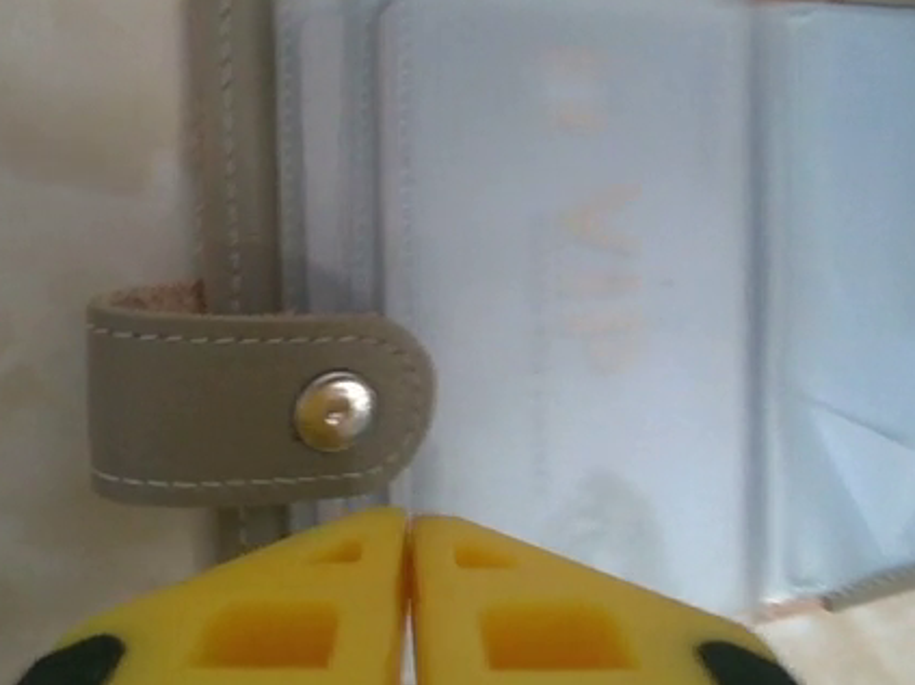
Pushing the strap @ (193,387) rightward: does that bring it nearer the image centre?
Answer:
yes
Which direction of camera yaw, left or right, would bring the grey card holder @ (693,277) closer to the middle of the image?
Answer:
right
Placing a thin print of this photo face down on a lightbox and looking down through the paper, which side would the strap @ (193,387) appear on: left or right?
Answer:
right
